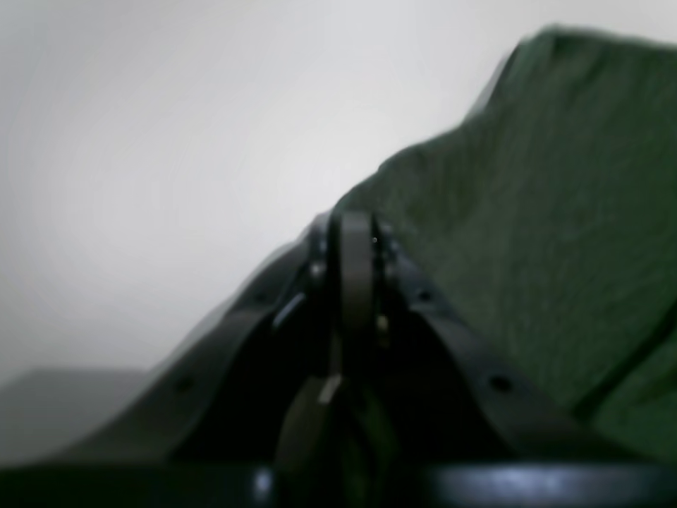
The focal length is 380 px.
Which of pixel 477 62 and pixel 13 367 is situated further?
pixel 477 62

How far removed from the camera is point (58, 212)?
0.383 ft

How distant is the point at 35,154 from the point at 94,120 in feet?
0.065

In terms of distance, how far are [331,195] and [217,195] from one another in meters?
0.037

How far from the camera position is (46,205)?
0.116m

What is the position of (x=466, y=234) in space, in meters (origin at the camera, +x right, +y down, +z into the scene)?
(0.044, -0.007, 0.132)

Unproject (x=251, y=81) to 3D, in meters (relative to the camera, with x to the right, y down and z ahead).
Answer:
(-0.030, -0.059, 0.132)

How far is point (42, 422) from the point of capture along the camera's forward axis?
0.110 m

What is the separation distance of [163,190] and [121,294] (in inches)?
1.36

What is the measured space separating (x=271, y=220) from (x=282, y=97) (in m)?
0.043

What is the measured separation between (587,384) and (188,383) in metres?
0.131

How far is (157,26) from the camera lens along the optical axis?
0.421 ft

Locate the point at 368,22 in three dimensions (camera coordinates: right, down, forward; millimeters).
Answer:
(11, -86, 142)

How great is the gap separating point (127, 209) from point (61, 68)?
0.049m

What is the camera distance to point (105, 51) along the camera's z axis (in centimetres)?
12.4

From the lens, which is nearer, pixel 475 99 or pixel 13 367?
pixel 13 367

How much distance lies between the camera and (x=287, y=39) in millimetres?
136

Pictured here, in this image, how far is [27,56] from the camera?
0.394ft

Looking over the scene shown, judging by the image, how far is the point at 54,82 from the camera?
121mm

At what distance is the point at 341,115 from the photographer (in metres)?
0.136
